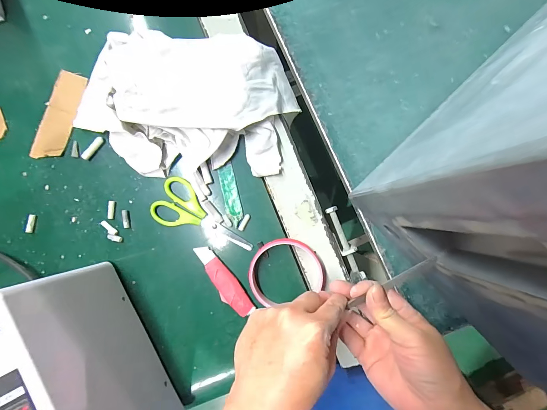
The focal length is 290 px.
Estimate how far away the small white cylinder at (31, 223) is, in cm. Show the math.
Opposite edges: (32, 214), (28, 233)
Actual span parallel to the image plane ≈ 2.5 cm
Apparent span = √((32 − 28)² + (233 − 214)²) = 19 px
Distance from the camera = focal length × actual span / apparent span = 290 × 2.5 / 19 = 38.2 cm
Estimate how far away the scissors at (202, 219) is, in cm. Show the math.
Opposite edges: (166, 194), (253, 245)
Actual span parallel to the image plane ≈ 12.3 cm
Apparent span = √((253 − 166)² + (245 − 194)²) = 101 px
Distance from the camera = focal length × actual span / apparent span = 290 × 12.3 / 101 = 35.3 cm
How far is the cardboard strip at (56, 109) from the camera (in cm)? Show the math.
Opposite edges: (75, 73), (44, 157)
Actual span parallel to the image plane ≈ 11.3 cm
Apparent span = √((75 − 44)² + (157 − 73)²) = 90 px
Distance from the camera = focal length × actual span / apparent span = 290 × 11.3 / 90 = 36.4 cm
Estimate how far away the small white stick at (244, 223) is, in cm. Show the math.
Opposite edges: (248, 214), (239, 231)
Actual span parallel to the image plane ≈ 2.3 cm
Apparent span = √((248 − 239)² + (231 − 214)²) = 19 px
Distance from the camera = focal length × actual span / apparent span = 290 × 2.3 / 19 = 35.1 cm
